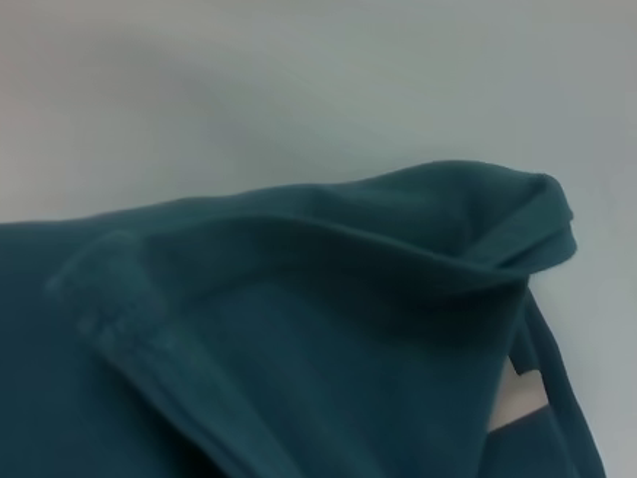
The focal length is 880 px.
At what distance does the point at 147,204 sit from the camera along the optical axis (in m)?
0.282

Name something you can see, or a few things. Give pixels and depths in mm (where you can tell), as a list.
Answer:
- pale tag (519, 400): 290 mm
- shirt (244, 426)

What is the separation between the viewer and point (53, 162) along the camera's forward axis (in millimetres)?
273

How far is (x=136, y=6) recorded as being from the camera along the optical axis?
12.39 inches

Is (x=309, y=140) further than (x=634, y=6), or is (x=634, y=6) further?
(x=634, y=6)

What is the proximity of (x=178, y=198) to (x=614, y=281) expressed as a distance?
199mm

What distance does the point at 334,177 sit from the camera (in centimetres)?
32.5

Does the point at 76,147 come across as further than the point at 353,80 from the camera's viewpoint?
No

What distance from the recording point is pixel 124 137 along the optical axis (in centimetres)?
28.8

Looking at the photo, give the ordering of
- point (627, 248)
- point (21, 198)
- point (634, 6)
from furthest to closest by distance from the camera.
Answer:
point (634, 6)
point (627, 248)
point (21, 198)

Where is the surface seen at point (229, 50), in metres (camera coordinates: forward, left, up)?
(0.327, 0.032, 0.068)

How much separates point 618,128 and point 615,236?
0.218ft

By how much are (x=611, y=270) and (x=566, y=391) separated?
8.4cm

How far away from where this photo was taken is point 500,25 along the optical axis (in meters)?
0.420

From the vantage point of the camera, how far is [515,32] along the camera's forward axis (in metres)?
0.423

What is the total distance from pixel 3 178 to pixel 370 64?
0.521 feet

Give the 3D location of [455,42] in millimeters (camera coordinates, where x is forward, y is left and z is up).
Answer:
(396, -61, 87)

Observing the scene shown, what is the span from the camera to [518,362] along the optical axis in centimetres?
29.6
